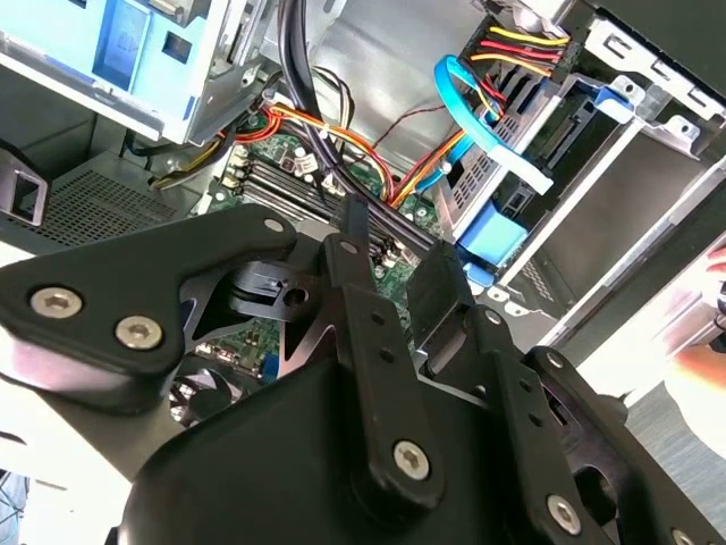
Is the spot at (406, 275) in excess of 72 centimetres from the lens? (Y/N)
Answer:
N
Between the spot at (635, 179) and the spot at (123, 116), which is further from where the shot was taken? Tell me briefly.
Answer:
The spot at (635, 179) is further.
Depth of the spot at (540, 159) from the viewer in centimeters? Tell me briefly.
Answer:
About 22.5 centimetres from the camera.
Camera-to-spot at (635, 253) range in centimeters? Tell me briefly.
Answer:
Looks like 23.3 centimetres.
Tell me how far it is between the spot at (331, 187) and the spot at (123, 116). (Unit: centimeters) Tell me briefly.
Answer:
Somewhere around 17.3 centimetres.
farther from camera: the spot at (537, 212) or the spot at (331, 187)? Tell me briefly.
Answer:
Looks like the spot at (331, 187).
